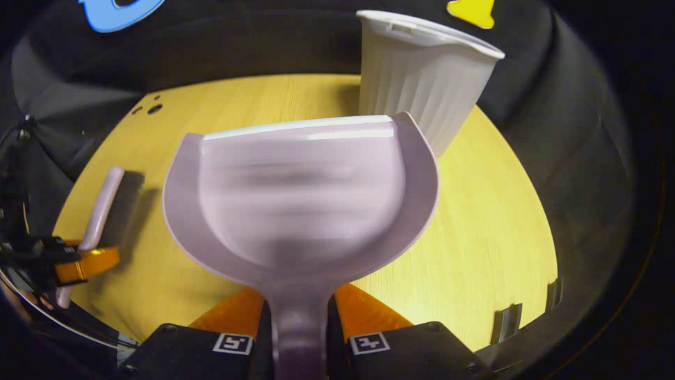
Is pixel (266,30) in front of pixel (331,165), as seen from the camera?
No.

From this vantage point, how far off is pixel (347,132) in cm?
Approximately 17.6 centimetres.

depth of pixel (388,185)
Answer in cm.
Approximately 16.7 centimetres.

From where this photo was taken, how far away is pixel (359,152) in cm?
Approximately 17.5 centimetres.

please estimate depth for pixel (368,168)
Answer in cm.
Approximately 17.2 centimetres.

